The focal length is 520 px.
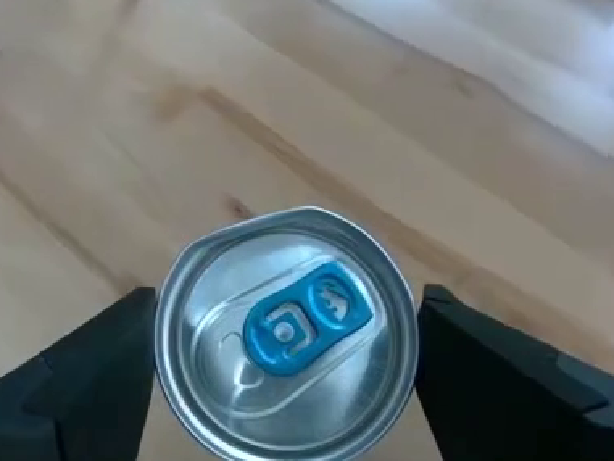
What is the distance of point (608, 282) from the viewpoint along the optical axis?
265 mm

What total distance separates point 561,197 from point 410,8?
144 millimetres

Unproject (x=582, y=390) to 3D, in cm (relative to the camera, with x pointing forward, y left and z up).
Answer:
(7.1, -3.5, -2.0)

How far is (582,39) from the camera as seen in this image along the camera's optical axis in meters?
0.322

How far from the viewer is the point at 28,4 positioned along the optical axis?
0.323 meters

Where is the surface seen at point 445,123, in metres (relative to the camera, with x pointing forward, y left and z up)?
(0.297, -0.075, 0.059)

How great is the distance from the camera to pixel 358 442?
94 mm

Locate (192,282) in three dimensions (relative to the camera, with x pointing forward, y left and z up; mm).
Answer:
(100, 23, -10)

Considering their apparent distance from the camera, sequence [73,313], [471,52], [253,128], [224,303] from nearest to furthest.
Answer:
1. [224,303]
2. [73,313]
3. [253,128]
4. [471,52]

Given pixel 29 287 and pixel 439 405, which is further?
pixel 29 287

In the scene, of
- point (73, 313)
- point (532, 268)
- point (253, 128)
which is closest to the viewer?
point (73, 313)

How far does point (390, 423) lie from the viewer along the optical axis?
0.312 ft

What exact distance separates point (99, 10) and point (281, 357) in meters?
0.310

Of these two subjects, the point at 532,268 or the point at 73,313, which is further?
the point at 532,268

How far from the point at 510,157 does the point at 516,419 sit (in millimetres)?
232

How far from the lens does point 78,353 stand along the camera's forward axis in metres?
0.071

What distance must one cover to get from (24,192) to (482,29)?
282 millimetres

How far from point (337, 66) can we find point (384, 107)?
0.125 ft

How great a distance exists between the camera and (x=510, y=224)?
275 millimetres

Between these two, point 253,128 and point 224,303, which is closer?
point 224,303

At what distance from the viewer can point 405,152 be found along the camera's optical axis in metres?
0.289

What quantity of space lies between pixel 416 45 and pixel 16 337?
27.3 centimetres

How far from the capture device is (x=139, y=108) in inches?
11.56
